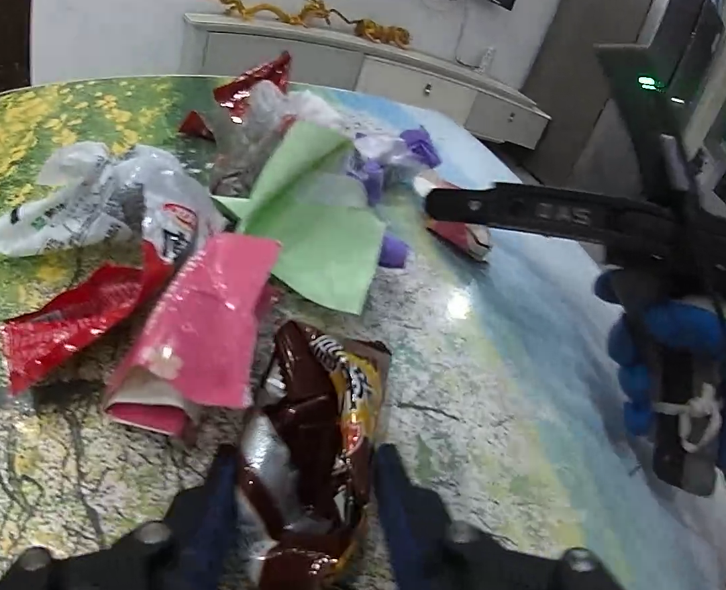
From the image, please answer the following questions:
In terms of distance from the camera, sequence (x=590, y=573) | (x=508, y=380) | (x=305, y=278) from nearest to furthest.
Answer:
(x=590, y=573) → (x=305, y=278) → (x=508, y=380)

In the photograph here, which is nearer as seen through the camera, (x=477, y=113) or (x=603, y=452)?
(x=603, y=452)

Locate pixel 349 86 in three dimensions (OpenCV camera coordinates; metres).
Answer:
(-0.027, -0.801, 1.442)

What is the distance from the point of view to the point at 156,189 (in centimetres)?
16.1

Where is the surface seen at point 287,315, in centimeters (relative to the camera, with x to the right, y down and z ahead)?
(-3.2, 0.8, 17.5)

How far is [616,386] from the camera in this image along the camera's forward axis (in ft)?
0.743

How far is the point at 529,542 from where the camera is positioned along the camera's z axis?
132 millimetres

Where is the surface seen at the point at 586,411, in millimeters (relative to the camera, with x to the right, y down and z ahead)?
(125, 59, 198)

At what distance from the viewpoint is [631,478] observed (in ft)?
0.574

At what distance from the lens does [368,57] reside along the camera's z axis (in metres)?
1.373

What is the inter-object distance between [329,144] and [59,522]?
0.538 feet

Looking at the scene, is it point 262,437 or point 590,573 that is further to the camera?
point 262,437

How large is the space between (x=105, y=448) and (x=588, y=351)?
0.267m

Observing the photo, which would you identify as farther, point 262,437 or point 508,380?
point 508,380

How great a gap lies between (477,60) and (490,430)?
2223mm

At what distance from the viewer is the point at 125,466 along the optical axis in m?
0.106

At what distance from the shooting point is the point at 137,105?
0.969 ft

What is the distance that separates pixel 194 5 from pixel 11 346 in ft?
5.325

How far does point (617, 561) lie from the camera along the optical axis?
0.441 feet

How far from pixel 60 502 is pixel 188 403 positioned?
0.056 m

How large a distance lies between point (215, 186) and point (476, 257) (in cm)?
16.3

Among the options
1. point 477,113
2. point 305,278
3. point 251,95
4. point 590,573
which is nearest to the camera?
point 590,573

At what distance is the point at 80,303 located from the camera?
12.4 centimetres
